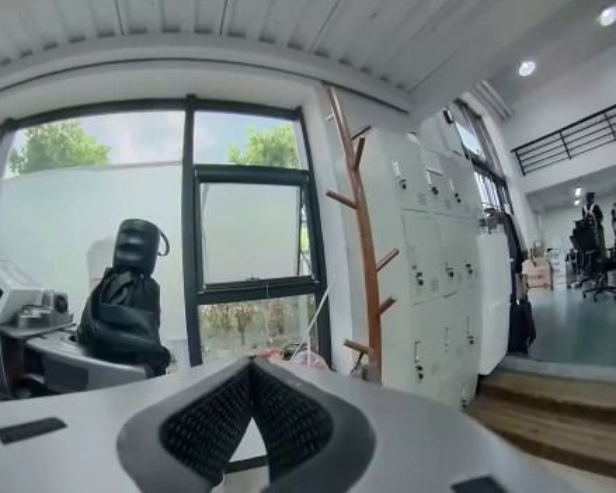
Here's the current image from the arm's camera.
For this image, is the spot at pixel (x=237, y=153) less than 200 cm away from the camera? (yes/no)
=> Yes
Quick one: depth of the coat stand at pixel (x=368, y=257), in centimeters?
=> That's 56.2 cm.
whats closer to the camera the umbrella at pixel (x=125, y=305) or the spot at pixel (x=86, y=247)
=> Pretty sure it's the umbrella at pixel (x=125, y=305).
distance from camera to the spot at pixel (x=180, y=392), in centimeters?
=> Around 5.7 cm.
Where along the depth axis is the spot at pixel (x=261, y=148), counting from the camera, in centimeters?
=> Maybe 155.2 cm.
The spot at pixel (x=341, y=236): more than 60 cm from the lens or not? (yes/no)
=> Yes
